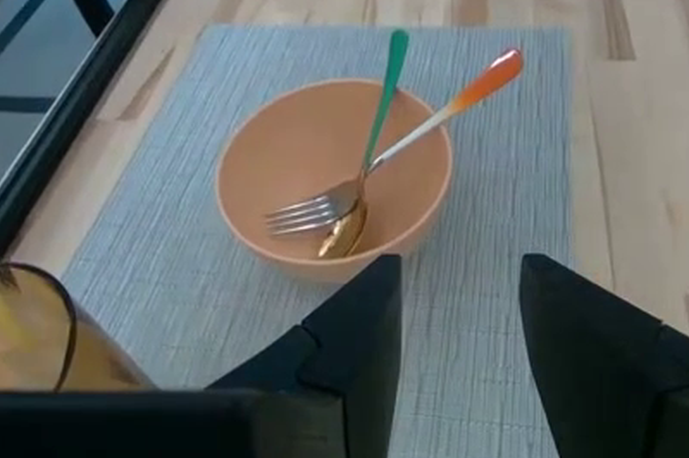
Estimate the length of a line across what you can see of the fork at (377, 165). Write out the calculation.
Physical size ~ 19.3 cm
Endpoints: (276, 235), (522, 67)
Size in pixels = sqrt((522 - 276)**2 + (235 - 67)**2) = 298 px
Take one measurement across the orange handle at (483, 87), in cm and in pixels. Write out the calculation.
Physical size ~ 5.1 cm
Endpoints: (458, 111), (521, 54)
Size in pixels = sqrt((521 - 458)**2 + (111 - 54)**2) = 85 px
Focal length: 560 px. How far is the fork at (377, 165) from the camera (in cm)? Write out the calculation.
Distance = focal length * physical size / size in pixels = 560 * 19.3 / 298 = 36.3 cm
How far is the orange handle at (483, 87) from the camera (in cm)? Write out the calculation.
Distance = focal length * physical size / size in pixels = 560 * 5.1 / 85 = 33.6 cm
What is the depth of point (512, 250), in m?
0.38
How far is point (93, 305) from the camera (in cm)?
38.1
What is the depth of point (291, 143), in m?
0.40
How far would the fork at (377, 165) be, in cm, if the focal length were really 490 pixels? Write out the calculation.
Distance = focal length * physical size / size in pixels = 490 * 19.3 / 298 = 31.7 cm
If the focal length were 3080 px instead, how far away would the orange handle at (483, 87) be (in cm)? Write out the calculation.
Distance = focal length * physical size / size in pixels = 3080 * 5.1 / 85 = 184.8 cm
